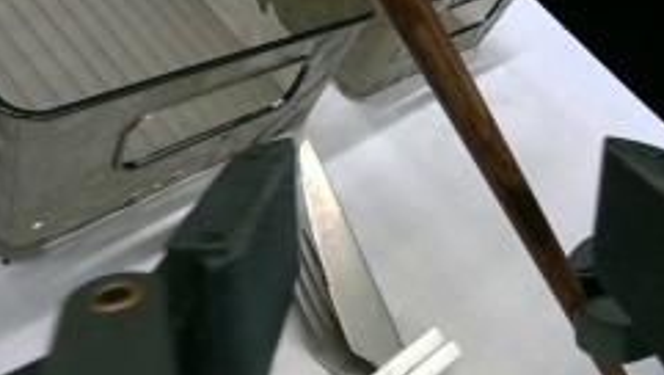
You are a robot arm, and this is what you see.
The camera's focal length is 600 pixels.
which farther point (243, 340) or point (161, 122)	point (161, 122)
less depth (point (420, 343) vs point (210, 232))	point (210, 232)
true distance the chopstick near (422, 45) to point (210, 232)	4.0 cm
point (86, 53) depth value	27.2 cm
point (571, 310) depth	13.0 cm
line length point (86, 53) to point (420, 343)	19.0 cm
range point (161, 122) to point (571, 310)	15.2 cm
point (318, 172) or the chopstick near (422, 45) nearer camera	the chopstick near (422, 45)
